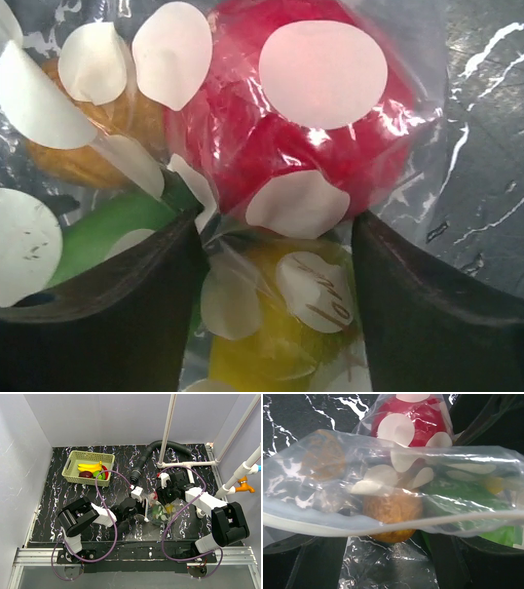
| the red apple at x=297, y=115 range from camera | 0.11 m |
